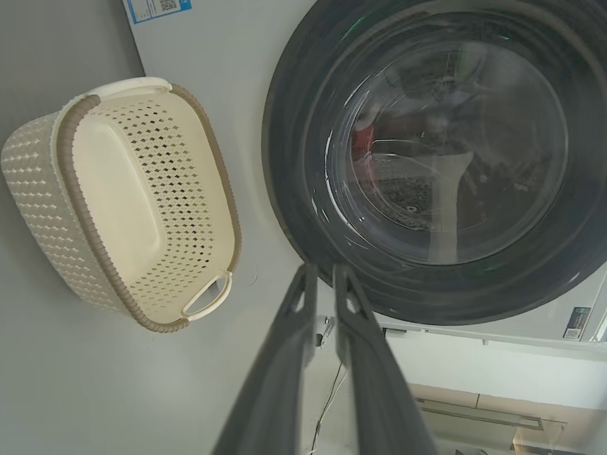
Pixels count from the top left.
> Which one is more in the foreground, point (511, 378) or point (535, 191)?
point (535, 191)
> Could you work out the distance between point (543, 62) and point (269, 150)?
31.7 centimeters
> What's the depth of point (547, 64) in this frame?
30.2 centimeters
